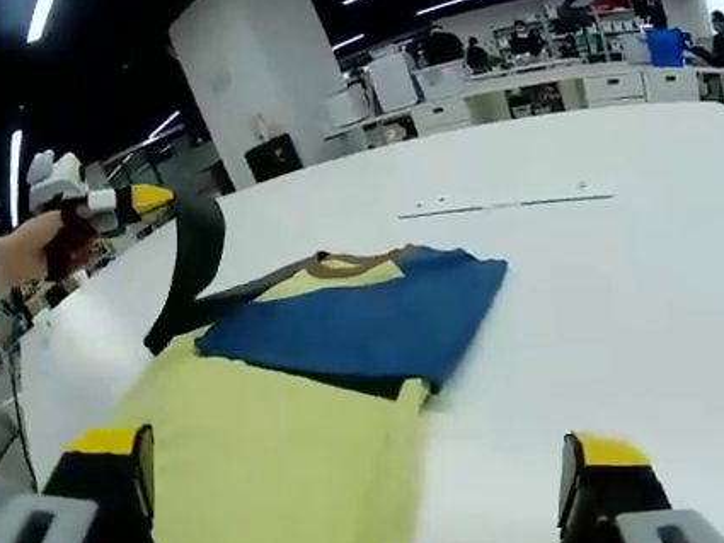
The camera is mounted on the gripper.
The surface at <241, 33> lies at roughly 2.30 metres from the camera.
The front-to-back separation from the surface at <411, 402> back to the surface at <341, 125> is 2.30 metres.
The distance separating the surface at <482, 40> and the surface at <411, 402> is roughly 6.67 metres.
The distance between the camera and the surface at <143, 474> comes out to 0.07 metres.
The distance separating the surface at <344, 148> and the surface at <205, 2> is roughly 1.91 metres.
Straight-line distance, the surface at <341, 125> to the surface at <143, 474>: 2.68 metres.
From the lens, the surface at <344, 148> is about 2.94 metres away.
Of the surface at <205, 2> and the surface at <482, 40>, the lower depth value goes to the surface at <205, 2>.
